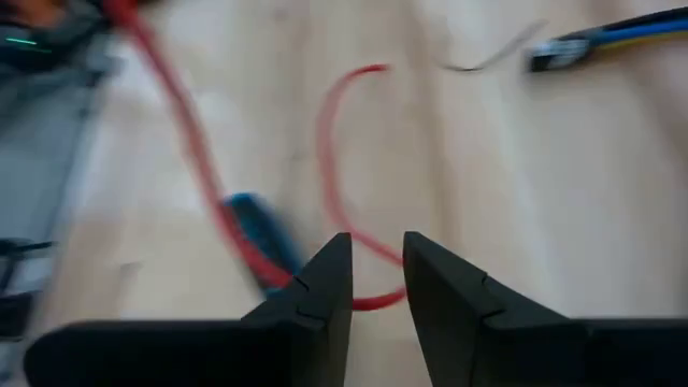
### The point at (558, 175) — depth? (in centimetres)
19 centimeters.

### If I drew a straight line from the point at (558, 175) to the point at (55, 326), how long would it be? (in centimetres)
44 centimeters.

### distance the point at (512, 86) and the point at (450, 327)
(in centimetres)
20 centimeters.

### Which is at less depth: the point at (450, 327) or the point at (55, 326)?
The point at (450, 327).

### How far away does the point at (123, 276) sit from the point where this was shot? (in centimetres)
32 centimeters.

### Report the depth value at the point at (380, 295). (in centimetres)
21 centimeters.

